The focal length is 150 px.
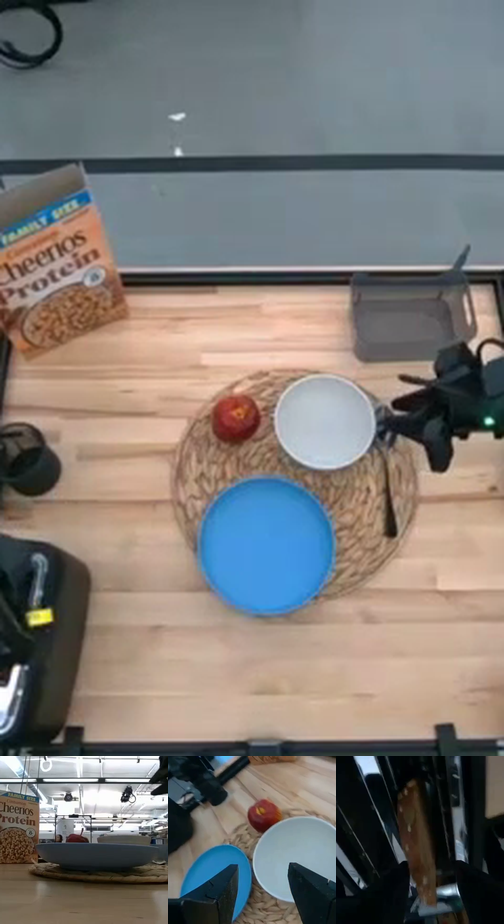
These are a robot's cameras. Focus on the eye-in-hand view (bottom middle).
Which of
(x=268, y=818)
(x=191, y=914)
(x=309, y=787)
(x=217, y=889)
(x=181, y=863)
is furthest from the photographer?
(x=181, y=863)

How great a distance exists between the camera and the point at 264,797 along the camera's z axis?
48.6cm

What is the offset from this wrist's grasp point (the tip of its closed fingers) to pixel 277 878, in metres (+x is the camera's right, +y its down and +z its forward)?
(0.037, 0.050, 0.164)

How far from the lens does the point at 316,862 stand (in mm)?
267

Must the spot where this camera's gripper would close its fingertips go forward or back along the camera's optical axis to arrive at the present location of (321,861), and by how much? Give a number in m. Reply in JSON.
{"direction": "forward", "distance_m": 0.148}

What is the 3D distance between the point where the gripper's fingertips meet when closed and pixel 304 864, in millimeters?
199

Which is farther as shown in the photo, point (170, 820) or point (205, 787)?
point (205, 787)

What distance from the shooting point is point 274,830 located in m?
0.301

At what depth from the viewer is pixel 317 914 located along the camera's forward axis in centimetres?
7.1

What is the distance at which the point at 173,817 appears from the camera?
484 mm

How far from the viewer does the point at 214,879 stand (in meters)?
0.076

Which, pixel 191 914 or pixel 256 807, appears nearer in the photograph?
pixel 191 914

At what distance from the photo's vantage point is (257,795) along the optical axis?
1.670ft

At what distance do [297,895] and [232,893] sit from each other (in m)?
0.039

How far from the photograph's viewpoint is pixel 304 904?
8.3 centimetres

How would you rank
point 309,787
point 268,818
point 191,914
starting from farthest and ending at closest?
point 309,787 → point 268,818 → point 191,914

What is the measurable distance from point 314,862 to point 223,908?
0.781ft

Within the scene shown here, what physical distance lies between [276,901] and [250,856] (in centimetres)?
12.7

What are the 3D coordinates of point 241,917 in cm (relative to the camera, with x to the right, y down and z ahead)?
(-2.2, 15.5, 30.1)

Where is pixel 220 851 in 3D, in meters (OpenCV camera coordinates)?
(-0.084, 0.032, 0.401)

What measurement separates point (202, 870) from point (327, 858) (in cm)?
30.5

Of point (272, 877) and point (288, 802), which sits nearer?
point (272, 877)

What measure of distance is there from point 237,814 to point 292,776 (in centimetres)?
21.5

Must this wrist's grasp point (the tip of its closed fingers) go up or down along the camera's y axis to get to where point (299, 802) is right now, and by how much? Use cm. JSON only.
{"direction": "up", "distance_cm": 12.1}

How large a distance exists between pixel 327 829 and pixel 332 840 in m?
0.021

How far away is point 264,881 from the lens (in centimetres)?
24.7

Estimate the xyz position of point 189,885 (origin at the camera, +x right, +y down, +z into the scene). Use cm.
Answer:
(-16.1, 11.7, 38.5)
